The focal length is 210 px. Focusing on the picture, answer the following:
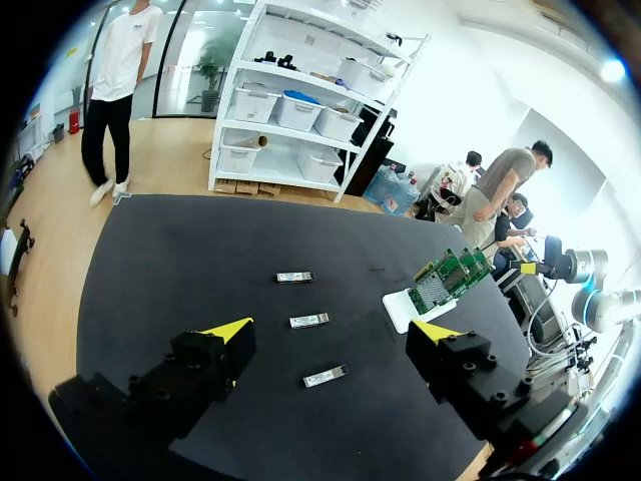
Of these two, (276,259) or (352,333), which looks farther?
(276,259)

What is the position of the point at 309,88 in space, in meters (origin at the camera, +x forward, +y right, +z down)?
(1.423, -0.173, -1.324)

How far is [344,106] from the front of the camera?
1.640m

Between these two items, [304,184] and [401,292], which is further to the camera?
[304,184]

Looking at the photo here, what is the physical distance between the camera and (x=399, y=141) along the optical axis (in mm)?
2219

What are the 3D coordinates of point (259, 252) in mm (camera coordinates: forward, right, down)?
(337, -117, 12)

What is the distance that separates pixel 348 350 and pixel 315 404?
0.097 metres

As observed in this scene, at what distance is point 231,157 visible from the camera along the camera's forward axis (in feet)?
4.223

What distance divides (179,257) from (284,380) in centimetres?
23.2

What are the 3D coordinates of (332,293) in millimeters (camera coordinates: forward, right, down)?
(344, 3, 80)

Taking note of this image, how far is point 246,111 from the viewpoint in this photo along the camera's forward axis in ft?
3.511

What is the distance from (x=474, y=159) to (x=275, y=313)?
2.517 meters

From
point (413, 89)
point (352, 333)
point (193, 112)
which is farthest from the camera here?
point (193, 112)

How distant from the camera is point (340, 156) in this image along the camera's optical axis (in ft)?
6.181

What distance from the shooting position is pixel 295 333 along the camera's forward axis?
0.271m

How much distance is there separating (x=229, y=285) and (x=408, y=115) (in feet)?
8.179

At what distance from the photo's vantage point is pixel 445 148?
241.6cm

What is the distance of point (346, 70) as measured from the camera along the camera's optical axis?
1168mm

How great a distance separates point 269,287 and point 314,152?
158.0 centimetres

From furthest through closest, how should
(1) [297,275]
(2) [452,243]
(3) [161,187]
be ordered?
1. (3) [161,187]
2. (2) [452,243]
3. (1) [297,275]

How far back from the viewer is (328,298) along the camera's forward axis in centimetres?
33.4

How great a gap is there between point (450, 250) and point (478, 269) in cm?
8.1

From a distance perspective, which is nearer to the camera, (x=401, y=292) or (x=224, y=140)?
(x=401, y=292)
